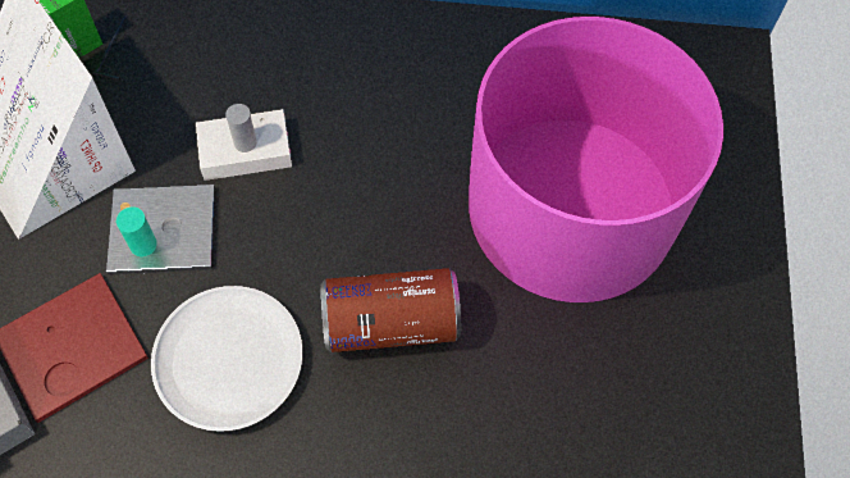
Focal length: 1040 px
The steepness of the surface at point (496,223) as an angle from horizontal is 89 degrees.
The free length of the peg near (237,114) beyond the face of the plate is 53 mm.
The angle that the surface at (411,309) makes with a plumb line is 66 degrees.
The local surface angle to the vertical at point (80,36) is 0 degrees.
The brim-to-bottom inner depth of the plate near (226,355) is 12 mm.
